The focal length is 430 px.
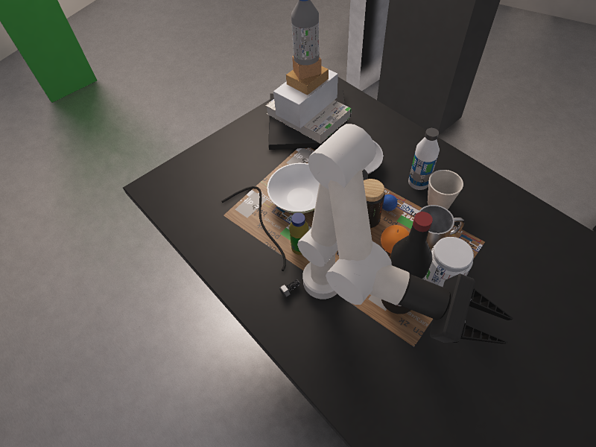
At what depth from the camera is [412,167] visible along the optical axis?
1117 mm

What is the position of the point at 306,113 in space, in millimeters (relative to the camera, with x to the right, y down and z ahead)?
(24, -308, 1216)

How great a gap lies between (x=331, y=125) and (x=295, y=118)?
107 millimetres

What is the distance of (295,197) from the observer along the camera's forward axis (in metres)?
1.149

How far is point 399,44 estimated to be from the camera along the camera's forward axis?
2.257 meters

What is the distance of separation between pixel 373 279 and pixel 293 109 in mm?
701

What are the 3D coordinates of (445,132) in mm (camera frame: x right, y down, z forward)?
(834, -513, 2456)

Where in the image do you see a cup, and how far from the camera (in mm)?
[444,185], 1109 mm

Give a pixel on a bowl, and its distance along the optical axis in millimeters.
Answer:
(293, 188), 1167 millimeters

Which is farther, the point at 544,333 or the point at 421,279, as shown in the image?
the point at 544,333

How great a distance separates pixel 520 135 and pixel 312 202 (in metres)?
1.806

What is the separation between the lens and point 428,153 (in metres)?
1.045

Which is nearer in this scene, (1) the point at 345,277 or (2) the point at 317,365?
(1) the point at 345,277

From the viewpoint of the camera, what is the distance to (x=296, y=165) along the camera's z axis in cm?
115.9

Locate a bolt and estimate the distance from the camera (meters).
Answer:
(289, 287), 0.980 meters

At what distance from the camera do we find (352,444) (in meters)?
0.804

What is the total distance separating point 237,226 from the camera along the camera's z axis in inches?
43.65

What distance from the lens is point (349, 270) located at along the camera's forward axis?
62.2cm

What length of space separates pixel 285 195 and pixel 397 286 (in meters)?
0.577

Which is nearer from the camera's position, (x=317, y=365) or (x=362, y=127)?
(x=317, y=365)
